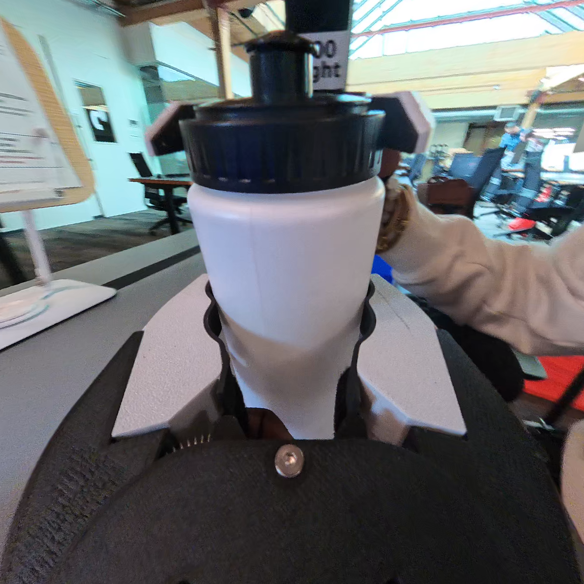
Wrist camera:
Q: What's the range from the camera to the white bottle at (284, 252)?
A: 7.4 cm
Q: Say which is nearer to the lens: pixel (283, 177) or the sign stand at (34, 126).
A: Pixel (283, 177)
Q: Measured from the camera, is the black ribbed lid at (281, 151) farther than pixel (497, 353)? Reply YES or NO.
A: NO
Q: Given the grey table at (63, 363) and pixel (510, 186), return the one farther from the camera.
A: Pixel (510, 186)
